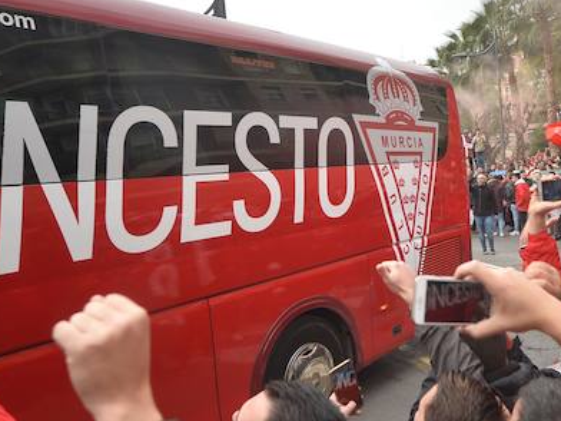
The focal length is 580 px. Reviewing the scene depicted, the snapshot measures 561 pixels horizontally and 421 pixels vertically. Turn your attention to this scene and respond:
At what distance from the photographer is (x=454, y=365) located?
226 cm

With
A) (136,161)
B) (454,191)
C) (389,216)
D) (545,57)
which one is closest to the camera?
(136,161)

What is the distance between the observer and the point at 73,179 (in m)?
3.57

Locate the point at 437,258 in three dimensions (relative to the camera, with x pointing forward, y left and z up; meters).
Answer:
(6.45, -1.82, -0.55)

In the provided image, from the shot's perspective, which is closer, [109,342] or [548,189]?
[109,342]

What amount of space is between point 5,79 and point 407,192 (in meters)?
3.82

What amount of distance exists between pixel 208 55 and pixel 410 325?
11.6 feet

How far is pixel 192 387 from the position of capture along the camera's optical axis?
13.4ft

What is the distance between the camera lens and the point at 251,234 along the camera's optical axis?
4.43 m

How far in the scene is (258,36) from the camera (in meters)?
4.68

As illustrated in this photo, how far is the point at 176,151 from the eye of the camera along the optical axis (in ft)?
13.2

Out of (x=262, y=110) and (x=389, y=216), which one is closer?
(x=262, y=110)

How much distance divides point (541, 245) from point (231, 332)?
2.27 meters

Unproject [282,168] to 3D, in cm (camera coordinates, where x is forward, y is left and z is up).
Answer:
(466, -5, 33)

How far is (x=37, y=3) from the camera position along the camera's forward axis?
3.60 m

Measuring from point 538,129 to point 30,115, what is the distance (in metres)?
43.3

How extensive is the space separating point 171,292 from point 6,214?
1.08 m

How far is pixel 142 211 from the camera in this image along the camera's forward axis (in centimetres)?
382

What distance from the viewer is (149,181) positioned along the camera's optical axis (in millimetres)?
3866

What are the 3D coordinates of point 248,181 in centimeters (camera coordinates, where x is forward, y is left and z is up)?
(439, 20, 22)

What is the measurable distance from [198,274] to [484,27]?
34.1m

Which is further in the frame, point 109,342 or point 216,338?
point 216,338

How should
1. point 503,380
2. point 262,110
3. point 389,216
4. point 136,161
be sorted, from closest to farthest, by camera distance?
point 503,380
point 136,161
point 262,110
point 389,216
